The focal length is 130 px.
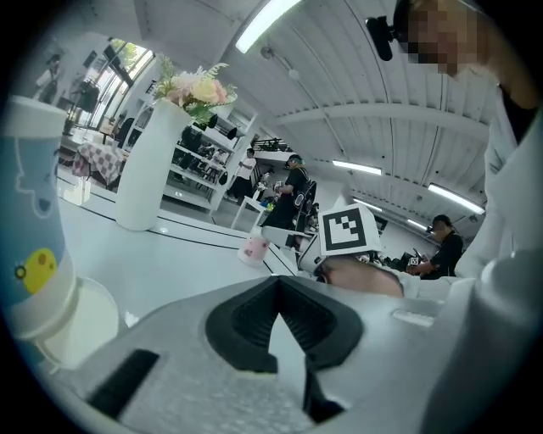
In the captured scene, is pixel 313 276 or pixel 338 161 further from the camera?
pixel 338 161

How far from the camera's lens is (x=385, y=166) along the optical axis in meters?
2.429

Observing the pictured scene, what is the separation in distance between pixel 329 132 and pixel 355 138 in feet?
2.051

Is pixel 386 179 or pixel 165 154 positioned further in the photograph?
pixel 386 179

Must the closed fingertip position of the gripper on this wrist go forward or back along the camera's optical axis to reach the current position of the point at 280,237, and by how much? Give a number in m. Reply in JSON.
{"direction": "forward", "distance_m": 0.111}

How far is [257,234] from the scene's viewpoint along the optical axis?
0.302 meters

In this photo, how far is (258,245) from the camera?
11.61 inches

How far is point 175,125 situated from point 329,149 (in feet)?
12.842

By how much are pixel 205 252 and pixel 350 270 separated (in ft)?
0.903

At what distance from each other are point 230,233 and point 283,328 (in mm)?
315

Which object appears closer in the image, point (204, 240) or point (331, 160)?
point (204, 240)

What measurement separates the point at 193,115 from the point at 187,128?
2.370 metres

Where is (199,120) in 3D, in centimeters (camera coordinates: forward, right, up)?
(20.6, -15.6, 19.1)

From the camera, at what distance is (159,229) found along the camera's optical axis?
22.0 centimetres

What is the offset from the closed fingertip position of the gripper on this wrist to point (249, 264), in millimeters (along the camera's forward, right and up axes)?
(184, -71, -69)

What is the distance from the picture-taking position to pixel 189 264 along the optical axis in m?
0.193

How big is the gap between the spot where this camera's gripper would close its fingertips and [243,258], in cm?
21.3

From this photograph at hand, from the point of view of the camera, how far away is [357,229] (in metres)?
0.149

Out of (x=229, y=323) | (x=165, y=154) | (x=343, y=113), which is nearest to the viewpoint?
(x=229, y=323)

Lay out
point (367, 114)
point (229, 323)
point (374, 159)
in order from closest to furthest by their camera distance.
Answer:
point (229, 323) < point (367, 114) < point (374, 159)

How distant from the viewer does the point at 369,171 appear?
2.379 meters

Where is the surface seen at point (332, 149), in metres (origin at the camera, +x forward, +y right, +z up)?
(3.200, 1.566, 1.790)

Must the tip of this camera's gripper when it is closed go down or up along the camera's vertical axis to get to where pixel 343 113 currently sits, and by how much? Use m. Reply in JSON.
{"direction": "up", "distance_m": 1.721}

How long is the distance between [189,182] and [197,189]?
0.321 meters

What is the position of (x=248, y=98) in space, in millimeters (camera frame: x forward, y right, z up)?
(2388, -658, 2717)

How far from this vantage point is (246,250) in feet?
0.979

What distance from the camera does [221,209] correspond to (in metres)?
3.376
